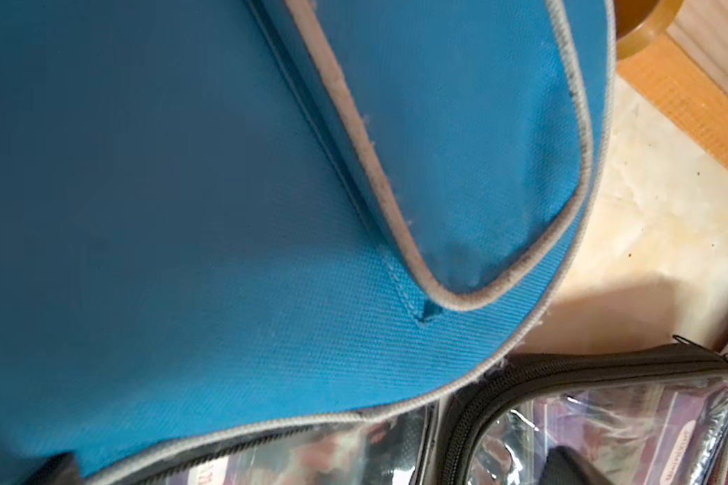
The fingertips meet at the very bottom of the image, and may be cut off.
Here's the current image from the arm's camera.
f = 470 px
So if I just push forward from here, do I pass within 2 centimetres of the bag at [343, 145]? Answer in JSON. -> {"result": false}
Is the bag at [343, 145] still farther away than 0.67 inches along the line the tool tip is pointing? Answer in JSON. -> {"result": true}
